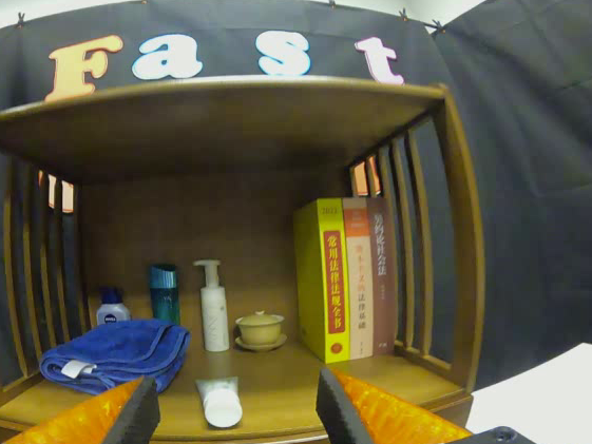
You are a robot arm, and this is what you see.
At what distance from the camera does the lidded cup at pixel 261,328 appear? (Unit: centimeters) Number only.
55.8
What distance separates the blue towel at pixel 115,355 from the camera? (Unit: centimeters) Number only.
35.5
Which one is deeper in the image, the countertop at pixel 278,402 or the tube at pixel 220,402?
countertop
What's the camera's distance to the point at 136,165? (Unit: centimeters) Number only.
55.9
